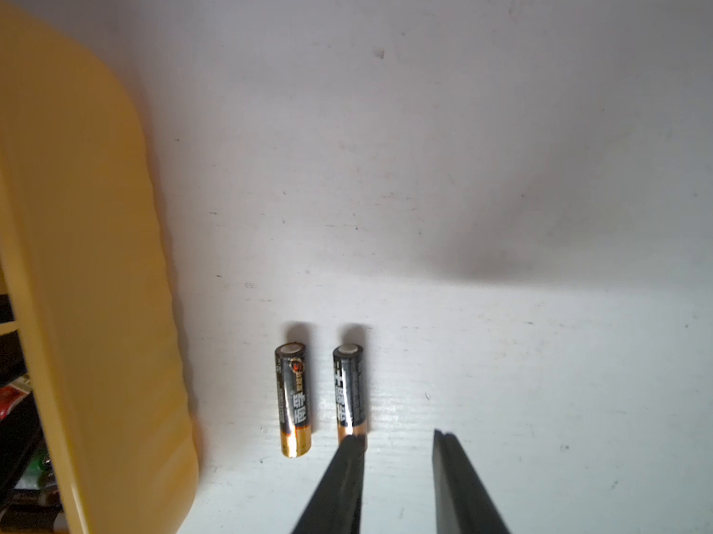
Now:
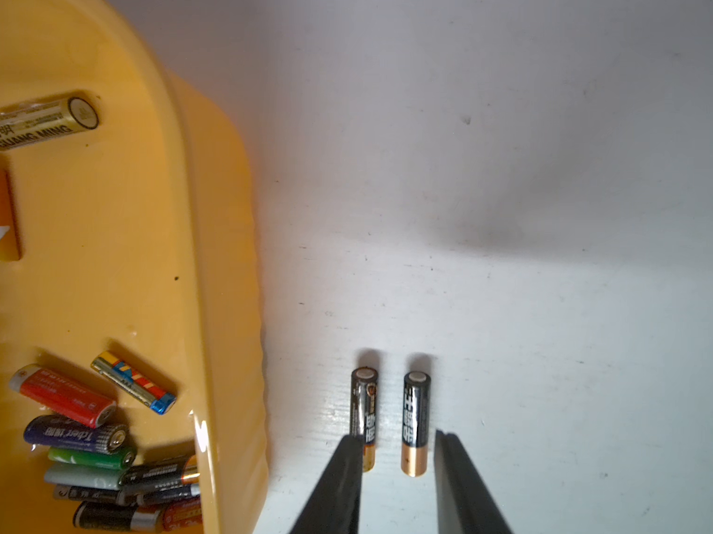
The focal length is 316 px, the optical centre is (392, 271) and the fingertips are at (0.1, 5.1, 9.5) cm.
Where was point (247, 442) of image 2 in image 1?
[144, 437]
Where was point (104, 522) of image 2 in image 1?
[25, 525]
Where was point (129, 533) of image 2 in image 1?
out of view
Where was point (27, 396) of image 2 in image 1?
out of view
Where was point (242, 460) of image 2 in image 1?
[133, 459]
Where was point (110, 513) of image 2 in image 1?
[32, 515]
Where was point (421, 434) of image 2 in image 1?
[354, 412]
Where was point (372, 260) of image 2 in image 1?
[290, 222]
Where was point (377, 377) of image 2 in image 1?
[305, 352]
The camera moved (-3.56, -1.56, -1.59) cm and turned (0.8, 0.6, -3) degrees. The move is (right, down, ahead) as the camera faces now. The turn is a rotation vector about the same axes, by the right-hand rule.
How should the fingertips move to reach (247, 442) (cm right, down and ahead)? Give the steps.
In image 1: (144, 437)
Lens distortion: small
With the camera's turn undone = (144, 437) rotated by (-0.8, -0.6, 3) degrees = (128, 431)
Parallax in x = 128 − 247 = -119 px
Pixels from centre = 128 − 392 = -264 px
Depth = (focal length × move right − pixels from centre × move ahead) / parallax = (316 × (-3.56) − (-264) × (-1.59)) / (-119) = (-1124.96 − 419.76) / (-119) = -1544.72 / (-119) = 13.0 cm
Right of the camera ≈ -5.9 cm
Down from the camera ≈ 6.6 cm
Offset = (right, down, depth) − fingertips = (-5.9, 6.6, 13.0) − (0.1, 5.1, 9.5) = (-6.0, 1.5, 3.5) cm
Is that point where the fingertips would close? no
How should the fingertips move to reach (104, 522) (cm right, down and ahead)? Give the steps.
In image 1: (25, 525)
Lens distortion: small
With the camera's turn undone = (25, 525) rotated by (-0.8, -0.6, 3) degrees = (0, 515)
Parallax in x = 0 − 104 = -104 px
Pixels from centre = 0 − 392 = -392 px
Depth = (focal length × move right − pixels from centre × move ahead) / parallax = (316 × (-3.56) − (-392) × (-1.59)) / (-104) = (-1124.96 − 623.28) / (-104) = -1748.24 / (-104) = 16.8 cm
Right of the camera ≈ -15.4 cm
Down from the camera ≈ 12.5 cm
Offset = (right, down, depth) − fingertips = (-15.4, 12.5, 16.8) − (0.1, 5.1, 9.5) = (-15.5, 7.4, 7.3) cm
Is that point where the fingertips would close? no
